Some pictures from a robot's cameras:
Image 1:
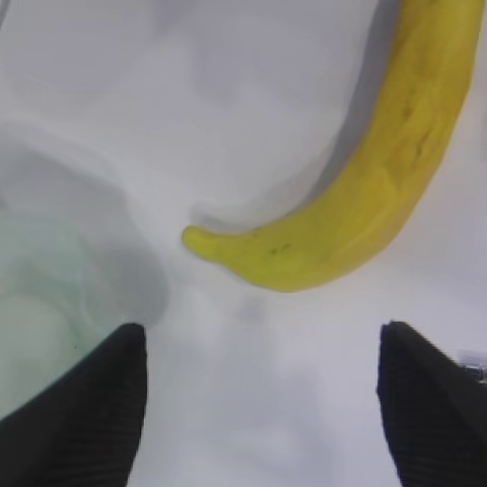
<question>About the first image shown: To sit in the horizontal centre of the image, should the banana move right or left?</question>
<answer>Left.</answer>
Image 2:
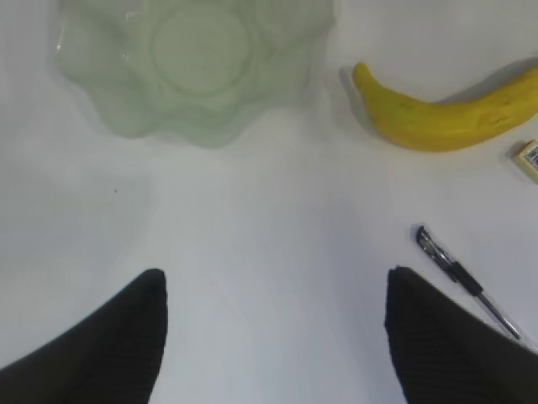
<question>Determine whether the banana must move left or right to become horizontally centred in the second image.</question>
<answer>Left.</answer>
